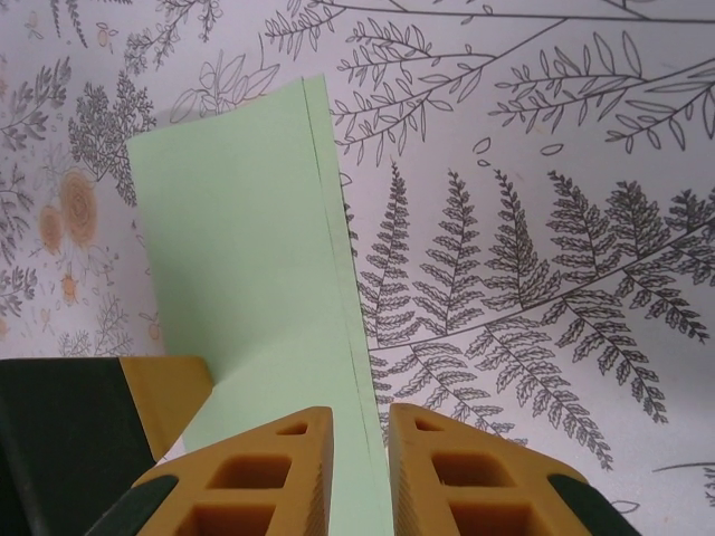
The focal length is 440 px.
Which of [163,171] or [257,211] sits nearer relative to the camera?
[257,211]

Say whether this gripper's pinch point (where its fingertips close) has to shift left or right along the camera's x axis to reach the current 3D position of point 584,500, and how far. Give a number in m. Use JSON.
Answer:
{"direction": "right", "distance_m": 0.030}

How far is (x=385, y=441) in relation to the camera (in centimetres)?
14.4

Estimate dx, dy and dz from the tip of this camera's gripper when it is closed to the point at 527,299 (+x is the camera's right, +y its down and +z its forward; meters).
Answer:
(0.043, -0.026, 0.018)

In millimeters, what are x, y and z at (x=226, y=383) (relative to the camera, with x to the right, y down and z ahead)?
(-57, 50, 189)

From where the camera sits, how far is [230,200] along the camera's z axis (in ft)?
0.557

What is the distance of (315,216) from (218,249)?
53 millimetres

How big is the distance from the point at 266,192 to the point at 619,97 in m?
0.111

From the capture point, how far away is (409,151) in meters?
0.124

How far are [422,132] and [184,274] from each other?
12.6 centimetres

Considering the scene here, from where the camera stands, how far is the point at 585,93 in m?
0.098

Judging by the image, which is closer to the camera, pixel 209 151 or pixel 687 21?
pixel 687 21

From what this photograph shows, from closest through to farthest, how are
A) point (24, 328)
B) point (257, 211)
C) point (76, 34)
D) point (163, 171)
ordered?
point (257, 211) < point (163, 171) < point (76, 34) < point (24, 328)

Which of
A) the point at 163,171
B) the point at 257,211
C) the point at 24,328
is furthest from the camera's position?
the point at 24,328

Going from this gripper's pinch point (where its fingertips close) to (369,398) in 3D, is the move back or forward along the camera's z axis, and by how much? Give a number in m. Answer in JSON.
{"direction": "forward", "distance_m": 0.052}

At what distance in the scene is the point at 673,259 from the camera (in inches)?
3.67

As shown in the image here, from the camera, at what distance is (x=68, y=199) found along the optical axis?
0.810ft

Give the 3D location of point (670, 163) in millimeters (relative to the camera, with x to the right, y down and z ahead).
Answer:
(65, -22, 91)

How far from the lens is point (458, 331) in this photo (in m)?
0.124

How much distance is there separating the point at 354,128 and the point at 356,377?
0.263 feet

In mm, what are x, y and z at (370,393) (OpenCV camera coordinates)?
(4, 42, 145)

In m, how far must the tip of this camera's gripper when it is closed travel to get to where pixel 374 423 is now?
0.056

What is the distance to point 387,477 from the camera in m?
0.146

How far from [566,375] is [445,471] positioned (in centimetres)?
5.2

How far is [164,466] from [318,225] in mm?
93

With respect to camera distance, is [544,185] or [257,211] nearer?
[544,185]

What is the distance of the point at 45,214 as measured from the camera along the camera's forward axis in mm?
268
